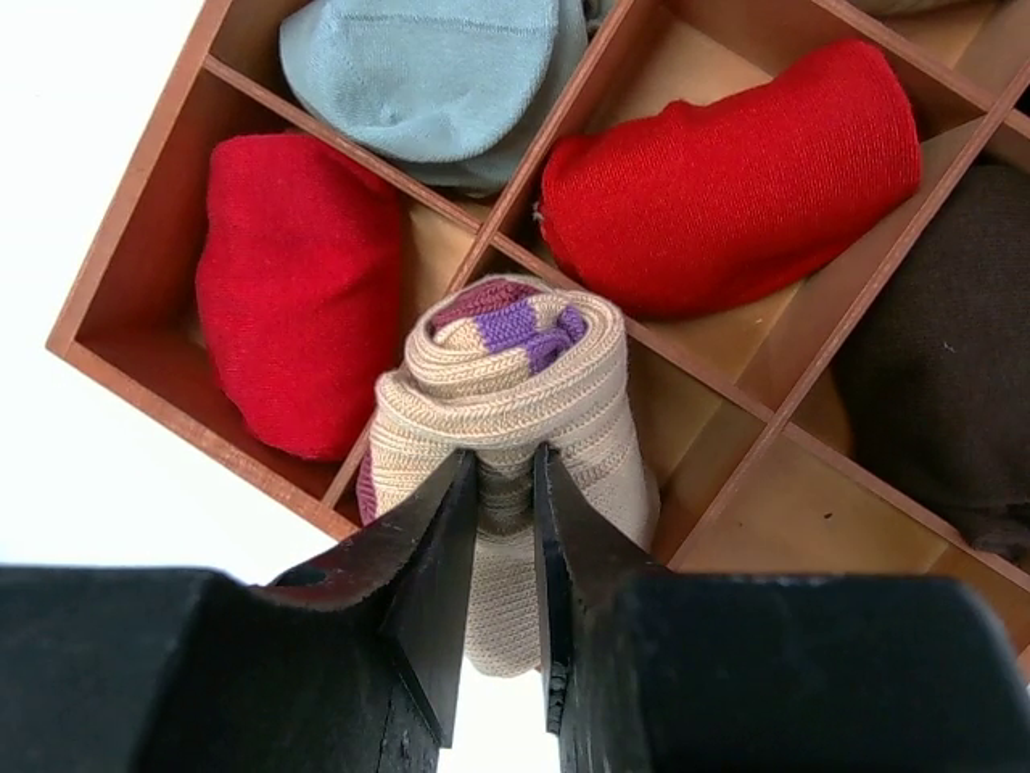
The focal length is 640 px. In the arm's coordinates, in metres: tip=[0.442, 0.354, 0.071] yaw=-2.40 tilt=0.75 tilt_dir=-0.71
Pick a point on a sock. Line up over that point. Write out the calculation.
Sock: pixel (298, 272)
Spot straight below the gripper: (505, 462)
Error right in the picture ≈ -0.057 m
Error up in the picture ≈ 0.044 m
Picture right, in the arm's axes = (cos(yaw), sin(yaw)) = (cos(-2.40), sin(-2.40)) = (-0.737, -0.675)
Picture up, in the arm's axes = (-sin(yaw), cos(yaw)) = (0.675, -0.737)
Move = error right · picture right + error up · picture up = -0.057 · (-0.737, -0.675) + 0.044 · (0.675, -0.737) = (0.072, 0.006) m
Goal = tip + move = (0.442, 0.354) + (0.072, 0.006) = (0.514, 0.360) m
Length of the move = √(0.072² + 0.006²) = 0.072 m
Lined up before the move (within 0.02 m)? 0.072 ≥ 0.02, so no
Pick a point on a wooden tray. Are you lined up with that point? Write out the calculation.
Wooden tray: pixel (742, 422)
Spot straight below the gripper: (505, 462)
Error right in the picture ≈ 0.059 m
Error up in the picture ≈ 0.005 m
Picture right, in the arm's axes = (cos(yaw), sin(yaw)) = (cos(-2.40), sin(-2.40)) = (-0.737, -0.675)
Picture up, in the arm's axes = (-sin(yaw), cos(yaw)) = (0.675, -0.737)
Move = error right · picture right + error up · picture up = 0.059 · (-0.737, -0.675) + 0.005 · (0.675, -0.737) = (-0.040, -0.044) m
Goal = tip + move = (0.442, 0.354) + (-0.040, -0.044) = (0.402, 0.310) m
Length of the move = √((-0.040)² + (-0.044)²) = 0.059 m
Lined up (within 0.02 m)? 0.059 ≥ 0.02, so no
